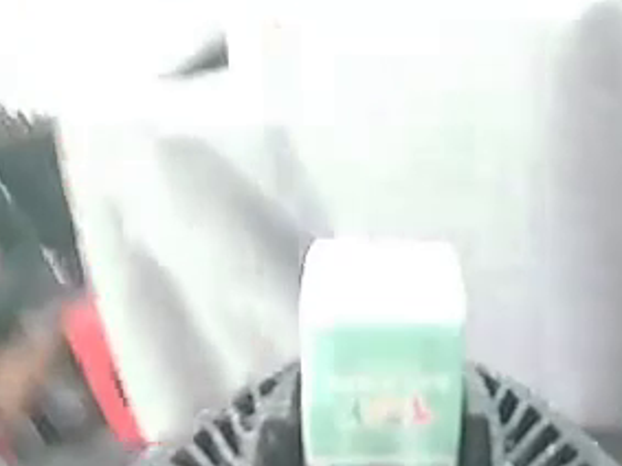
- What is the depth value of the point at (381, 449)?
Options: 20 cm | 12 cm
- 12 cm
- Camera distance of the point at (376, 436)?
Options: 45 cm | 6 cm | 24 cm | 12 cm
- 12 cm
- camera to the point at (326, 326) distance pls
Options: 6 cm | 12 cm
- 12 cm
